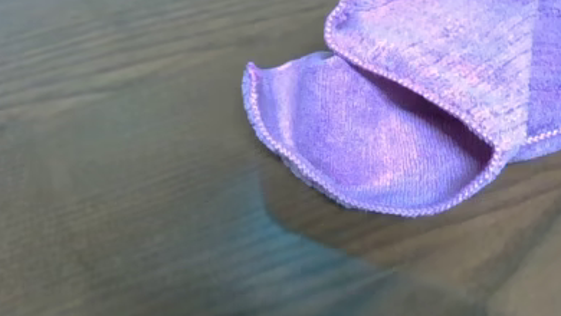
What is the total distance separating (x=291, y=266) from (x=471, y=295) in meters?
0.081

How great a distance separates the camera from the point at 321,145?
0.814ft

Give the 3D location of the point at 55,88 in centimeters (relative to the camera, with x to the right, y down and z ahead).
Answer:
(-14.2, -4.4, 30.4)

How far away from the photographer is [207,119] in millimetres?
275

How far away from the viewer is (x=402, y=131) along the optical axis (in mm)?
248

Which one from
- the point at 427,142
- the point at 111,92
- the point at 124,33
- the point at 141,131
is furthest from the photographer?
the point at 124,33

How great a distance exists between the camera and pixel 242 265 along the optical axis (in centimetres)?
21.6

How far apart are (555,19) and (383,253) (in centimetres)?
19.6

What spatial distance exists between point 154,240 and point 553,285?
7.26 inches

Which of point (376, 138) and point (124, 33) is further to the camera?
point (124, 33)

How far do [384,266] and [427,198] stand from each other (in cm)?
4.3

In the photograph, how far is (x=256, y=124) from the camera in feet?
0.830

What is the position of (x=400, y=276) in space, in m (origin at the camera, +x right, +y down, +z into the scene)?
(0.054, 0.053, 0.205)

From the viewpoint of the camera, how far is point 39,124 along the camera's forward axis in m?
0.285

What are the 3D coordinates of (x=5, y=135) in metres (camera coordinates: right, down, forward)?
(-0.161, -0.013, 0.282)

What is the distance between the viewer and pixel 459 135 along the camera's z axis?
245 millimetres

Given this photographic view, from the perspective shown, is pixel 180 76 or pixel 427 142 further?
pixel 180 76

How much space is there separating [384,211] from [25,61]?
0.259 metres

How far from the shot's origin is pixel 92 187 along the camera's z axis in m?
0.252

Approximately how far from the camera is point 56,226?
0.239m

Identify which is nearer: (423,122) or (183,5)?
(423,122)

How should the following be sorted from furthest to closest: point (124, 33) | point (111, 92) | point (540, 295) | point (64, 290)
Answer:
point (124, 33)
point (111, 92)
point (64, 290)
point (540, 295)

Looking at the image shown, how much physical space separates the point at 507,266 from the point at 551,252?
0.023m
